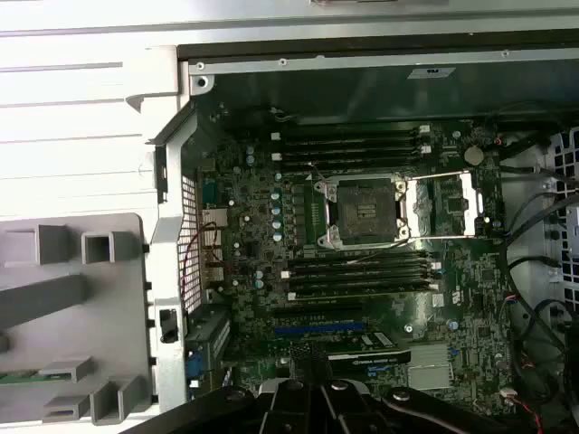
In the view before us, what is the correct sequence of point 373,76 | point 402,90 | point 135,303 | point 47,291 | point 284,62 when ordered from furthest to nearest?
point 135,303
point 47,291
point 402,90
point 373,76
point 284,62

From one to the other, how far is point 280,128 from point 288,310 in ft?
0.593

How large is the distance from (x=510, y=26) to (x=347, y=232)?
29.6 cm

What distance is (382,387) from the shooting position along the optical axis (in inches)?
14.21

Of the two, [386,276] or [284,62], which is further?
[386,276]

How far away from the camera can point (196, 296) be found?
0.309m

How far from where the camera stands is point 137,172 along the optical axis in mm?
381

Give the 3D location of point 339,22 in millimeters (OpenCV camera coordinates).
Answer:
(57, -219, 392)

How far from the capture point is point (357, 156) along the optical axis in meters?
0.364

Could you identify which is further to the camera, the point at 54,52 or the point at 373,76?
the point at 54,52

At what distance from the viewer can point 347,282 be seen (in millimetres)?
359

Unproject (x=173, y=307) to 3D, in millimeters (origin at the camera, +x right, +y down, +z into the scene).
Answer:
(-67, 51, 211)

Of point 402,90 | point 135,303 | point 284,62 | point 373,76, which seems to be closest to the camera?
point 284,62

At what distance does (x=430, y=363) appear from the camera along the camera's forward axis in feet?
1.174

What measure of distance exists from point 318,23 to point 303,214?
215mm

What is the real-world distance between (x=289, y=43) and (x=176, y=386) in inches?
8.43

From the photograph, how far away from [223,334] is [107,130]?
250 mm

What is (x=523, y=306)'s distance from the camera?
1.154 ft

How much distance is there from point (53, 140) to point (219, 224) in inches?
8.40

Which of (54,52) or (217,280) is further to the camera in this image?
(54,52)

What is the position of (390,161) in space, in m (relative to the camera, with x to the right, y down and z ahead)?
(0.104, -0.060, 0.364)

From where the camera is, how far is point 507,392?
359mm

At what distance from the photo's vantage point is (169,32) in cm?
38.8
